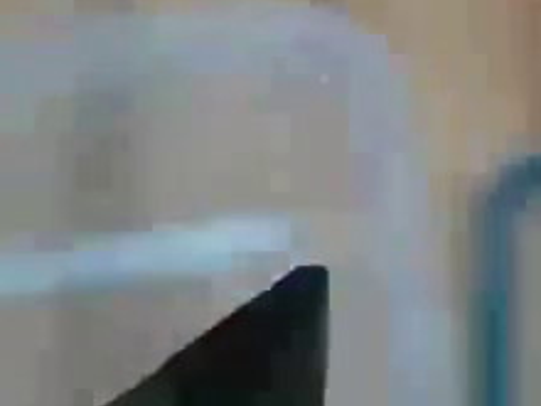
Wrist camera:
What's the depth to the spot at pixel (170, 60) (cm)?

24.9 cm

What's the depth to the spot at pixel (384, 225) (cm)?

23.6 cm

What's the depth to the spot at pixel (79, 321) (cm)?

22.9 cm

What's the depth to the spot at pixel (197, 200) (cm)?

23.8 cm

